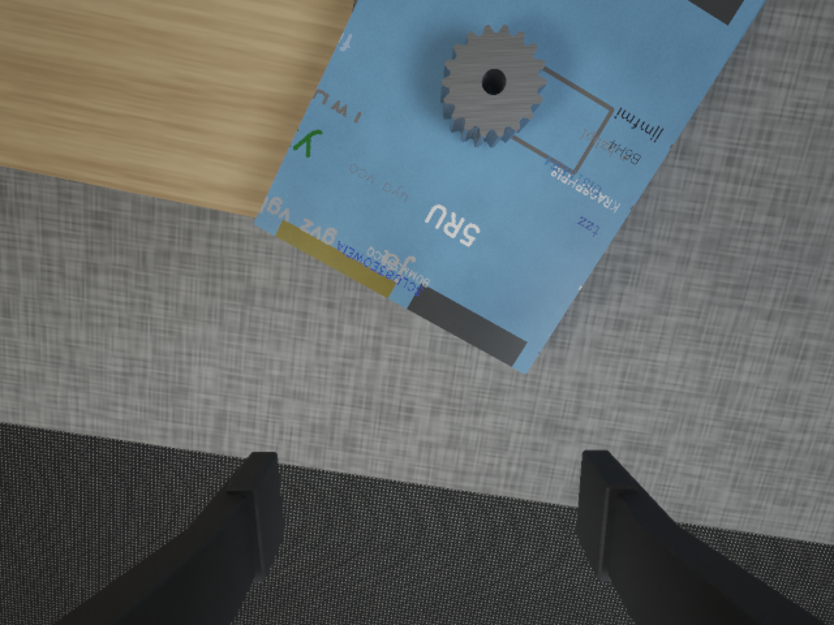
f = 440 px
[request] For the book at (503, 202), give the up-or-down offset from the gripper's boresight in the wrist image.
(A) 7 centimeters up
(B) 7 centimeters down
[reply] (A)
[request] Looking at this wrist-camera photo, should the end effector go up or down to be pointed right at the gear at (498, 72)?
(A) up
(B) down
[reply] (A)
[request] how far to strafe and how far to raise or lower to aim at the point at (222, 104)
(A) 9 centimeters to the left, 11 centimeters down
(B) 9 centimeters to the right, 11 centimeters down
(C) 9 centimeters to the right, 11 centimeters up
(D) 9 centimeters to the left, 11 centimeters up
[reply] (D)
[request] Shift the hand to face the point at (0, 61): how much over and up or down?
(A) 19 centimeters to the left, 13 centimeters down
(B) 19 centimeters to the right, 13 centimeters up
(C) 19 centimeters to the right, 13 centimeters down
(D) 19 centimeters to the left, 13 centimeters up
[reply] (D)
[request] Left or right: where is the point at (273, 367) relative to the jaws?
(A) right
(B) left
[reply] (B)
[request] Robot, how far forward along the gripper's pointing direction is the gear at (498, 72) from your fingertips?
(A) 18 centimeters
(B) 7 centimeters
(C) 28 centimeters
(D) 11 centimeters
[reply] (B)
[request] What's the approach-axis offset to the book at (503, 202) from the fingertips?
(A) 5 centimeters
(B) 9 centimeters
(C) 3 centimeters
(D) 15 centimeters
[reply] (B)
